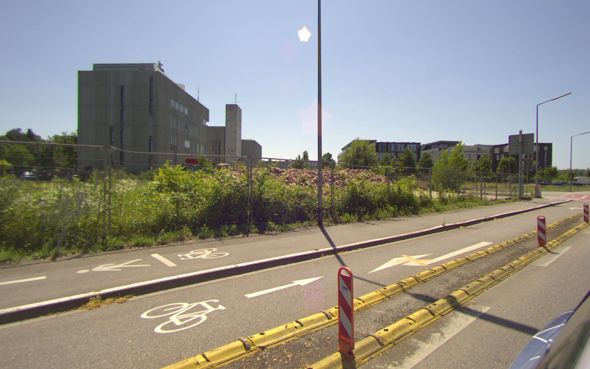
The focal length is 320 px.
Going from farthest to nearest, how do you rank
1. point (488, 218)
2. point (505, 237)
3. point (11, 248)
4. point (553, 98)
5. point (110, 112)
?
point (110, 112), point (553, 98), point (488, 218), point (505, 237), point (11, 248)

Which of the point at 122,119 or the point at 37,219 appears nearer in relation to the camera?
the point at 37,219

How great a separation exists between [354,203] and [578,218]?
9.79 meters

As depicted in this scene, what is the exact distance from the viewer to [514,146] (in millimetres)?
24717

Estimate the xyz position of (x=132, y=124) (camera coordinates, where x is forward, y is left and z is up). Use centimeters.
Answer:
(6793, 3531, 1257)

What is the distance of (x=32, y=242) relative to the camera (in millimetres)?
5728

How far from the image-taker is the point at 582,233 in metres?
9.61

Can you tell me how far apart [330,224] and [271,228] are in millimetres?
2145

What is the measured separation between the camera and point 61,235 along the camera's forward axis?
5981 mm

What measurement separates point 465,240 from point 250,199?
19.5 feet

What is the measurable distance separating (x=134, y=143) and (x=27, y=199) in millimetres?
68136

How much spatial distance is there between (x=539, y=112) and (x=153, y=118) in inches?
2600

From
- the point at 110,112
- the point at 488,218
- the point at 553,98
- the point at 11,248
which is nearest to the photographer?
the point at 11,248

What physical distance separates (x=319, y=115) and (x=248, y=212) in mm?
3615

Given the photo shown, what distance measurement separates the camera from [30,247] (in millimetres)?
5680

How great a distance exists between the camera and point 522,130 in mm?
24045

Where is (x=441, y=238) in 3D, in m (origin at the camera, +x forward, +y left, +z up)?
(8.70, -3.99, -1.42)

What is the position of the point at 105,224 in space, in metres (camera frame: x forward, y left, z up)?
(6.81, 4.12, -0.84)

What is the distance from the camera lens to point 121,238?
257 inches

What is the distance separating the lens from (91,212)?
6838 mm

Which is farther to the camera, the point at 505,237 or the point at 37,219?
the point at 505,237

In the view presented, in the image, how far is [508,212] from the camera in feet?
48.6

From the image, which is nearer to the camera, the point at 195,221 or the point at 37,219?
the point at 37,219
